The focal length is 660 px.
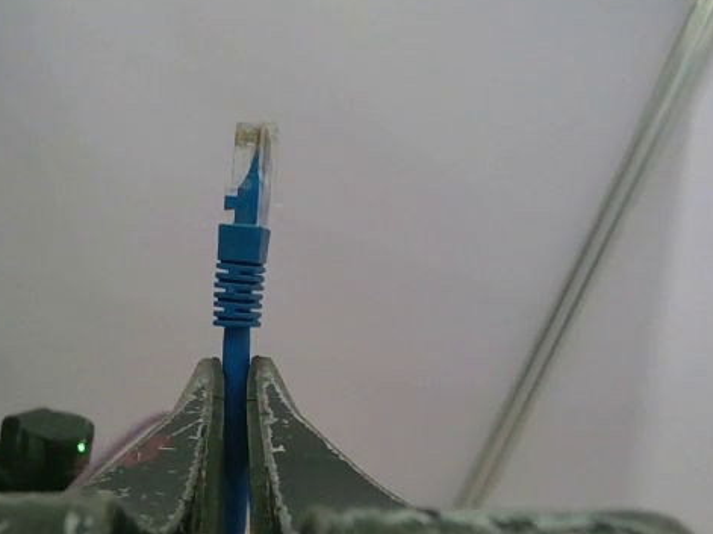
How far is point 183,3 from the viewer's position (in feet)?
2.401

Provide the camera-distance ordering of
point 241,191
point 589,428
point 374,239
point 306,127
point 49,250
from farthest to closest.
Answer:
1. point 589,428
2. point 374,239
3. point 306,127
4. point 49,250
5. point 241,191

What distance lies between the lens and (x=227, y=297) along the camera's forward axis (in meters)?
0.131

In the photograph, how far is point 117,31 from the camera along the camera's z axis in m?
0.713

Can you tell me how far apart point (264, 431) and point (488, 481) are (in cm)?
107.6

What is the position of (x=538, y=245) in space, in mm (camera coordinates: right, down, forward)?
(263, -31, 1019)

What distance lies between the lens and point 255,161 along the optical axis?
0.135 m

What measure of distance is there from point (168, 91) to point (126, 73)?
0.052 metres

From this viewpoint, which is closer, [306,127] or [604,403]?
[306,127]

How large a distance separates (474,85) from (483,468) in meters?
0.604

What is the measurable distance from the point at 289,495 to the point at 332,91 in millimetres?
793

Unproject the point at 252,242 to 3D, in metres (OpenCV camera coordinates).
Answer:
(-0.021, -0.005, 0.132)

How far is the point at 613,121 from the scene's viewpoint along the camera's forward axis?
1.001 metres

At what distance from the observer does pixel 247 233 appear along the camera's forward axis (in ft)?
0.432

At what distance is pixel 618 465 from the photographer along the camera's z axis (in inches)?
36.17

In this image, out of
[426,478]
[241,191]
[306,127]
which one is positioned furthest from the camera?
[426,478]

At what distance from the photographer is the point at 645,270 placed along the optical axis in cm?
97.5

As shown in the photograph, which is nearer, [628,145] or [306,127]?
[306,127]

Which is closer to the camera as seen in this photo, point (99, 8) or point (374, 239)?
point (99, 8)

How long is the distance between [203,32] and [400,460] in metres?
0.697

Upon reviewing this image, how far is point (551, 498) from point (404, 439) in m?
0.225

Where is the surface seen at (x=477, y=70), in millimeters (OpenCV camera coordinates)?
(154, -257, 896)

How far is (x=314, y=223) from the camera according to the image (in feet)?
2.867
